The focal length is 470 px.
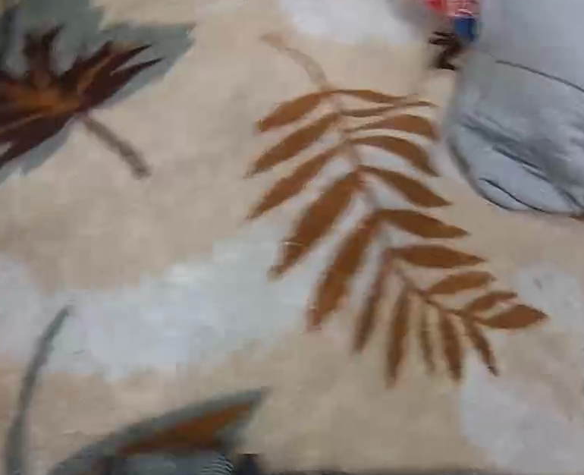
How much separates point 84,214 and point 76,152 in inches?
1.14

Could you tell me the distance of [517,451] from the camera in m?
0.16

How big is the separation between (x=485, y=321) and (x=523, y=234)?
7.2 cm

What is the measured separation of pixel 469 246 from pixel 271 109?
4.14 inches

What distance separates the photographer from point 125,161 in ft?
0.54

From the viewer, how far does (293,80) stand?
0.693ft

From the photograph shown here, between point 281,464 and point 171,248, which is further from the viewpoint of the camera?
point 171,248

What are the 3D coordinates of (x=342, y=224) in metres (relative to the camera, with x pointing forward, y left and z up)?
(0.177, -0.019, 0.005)

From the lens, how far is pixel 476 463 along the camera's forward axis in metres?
0.15

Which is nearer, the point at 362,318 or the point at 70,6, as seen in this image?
the point at 362,318

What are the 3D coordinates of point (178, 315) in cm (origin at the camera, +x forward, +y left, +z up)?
(13.9, 3.5, -2.4)

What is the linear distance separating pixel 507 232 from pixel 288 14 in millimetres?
156

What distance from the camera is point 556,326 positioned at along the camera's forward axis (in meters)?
0.21

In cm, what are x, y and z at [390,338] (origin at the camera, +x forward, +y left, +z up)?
(16.1, -3.6, -3.4)

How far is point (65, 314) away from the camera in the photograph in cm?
12.8

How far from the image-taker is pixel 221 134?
0.18m

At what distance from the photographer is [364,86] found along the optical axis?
22.7 cm

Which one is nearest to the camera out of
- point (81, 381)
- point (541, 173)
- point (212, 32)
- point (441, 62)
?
point (81, 381)

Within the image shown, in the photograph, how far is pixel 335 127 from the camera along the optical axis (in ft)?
0.67

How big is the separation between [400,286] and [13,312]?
13.6cm

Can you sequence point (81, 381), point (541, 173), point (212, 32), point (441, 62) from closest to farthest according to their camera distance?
point (81, 381) → point (212, 32) → point (541, 173) → point (441, 62)

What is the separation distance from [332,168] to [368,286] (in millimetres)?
51

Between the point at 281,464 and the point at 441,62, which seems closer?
the point at 281,464
